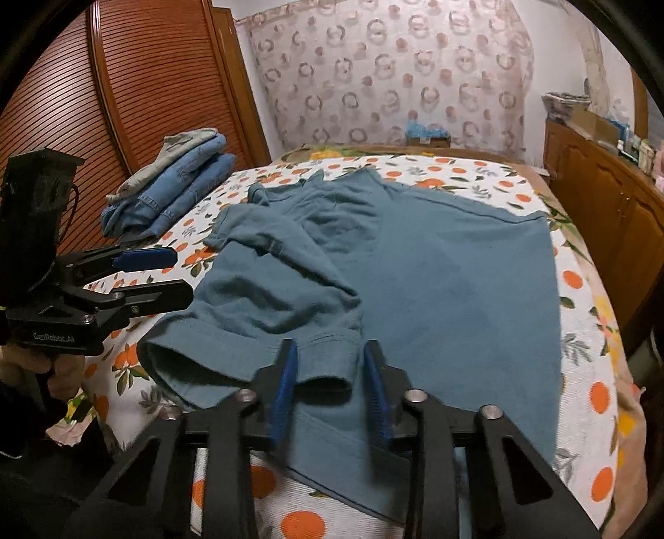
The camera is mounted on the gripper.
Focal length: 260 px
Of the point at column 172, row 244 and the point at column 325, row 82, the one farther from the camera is the point at column 325, row 82.
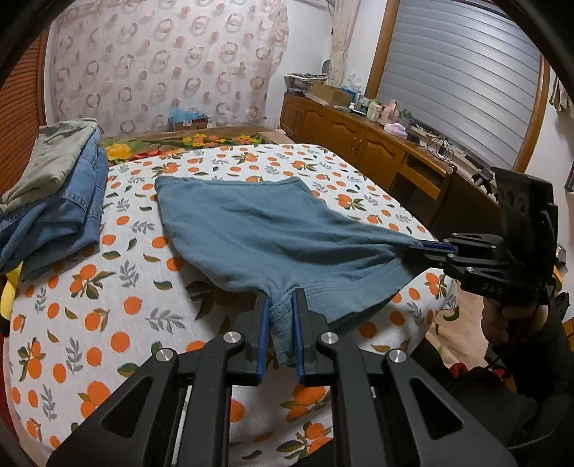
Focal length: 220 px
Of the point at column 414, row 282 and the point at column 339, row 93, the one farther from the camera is the point at column 339, row 93.
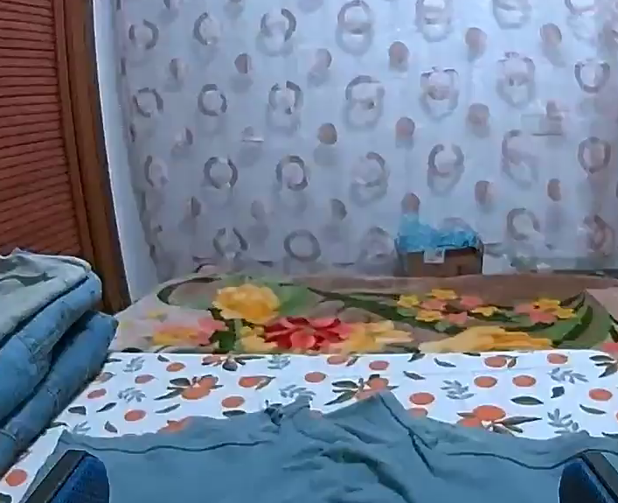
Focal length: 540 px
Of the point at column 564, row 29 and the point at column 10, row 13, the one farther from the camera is the point at column 564, row 29.
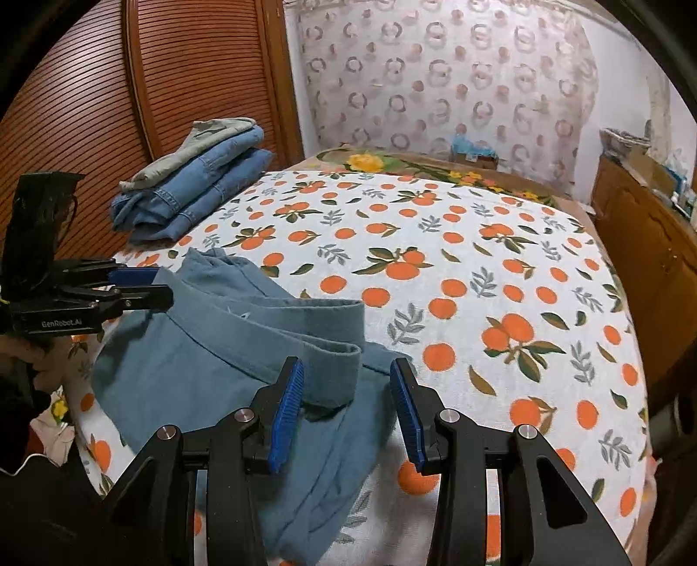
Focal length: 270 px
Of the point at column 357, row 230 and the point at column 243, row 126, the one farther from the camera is the point at column 243, row 126.
